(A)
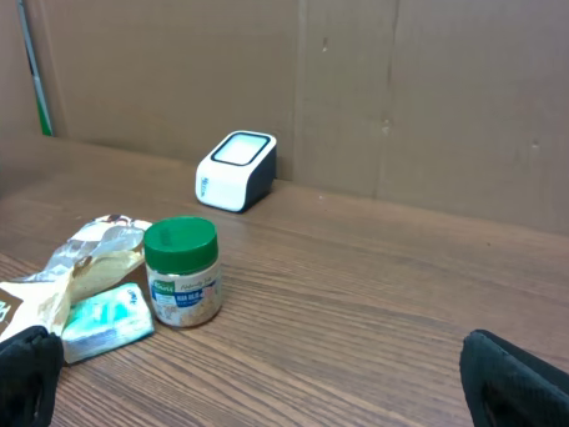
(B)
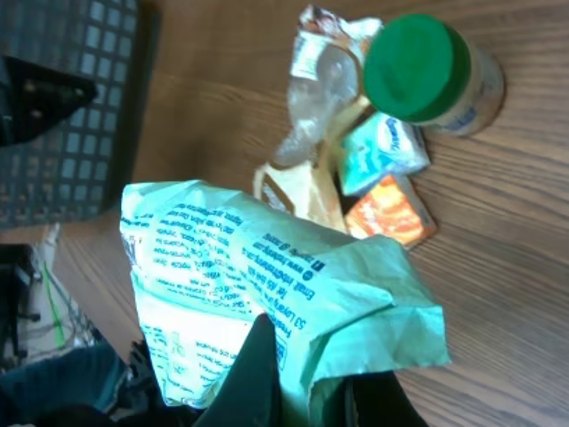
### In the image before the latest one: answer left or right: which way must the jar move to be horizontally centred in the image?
Right

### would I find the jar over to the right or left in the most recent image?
Right

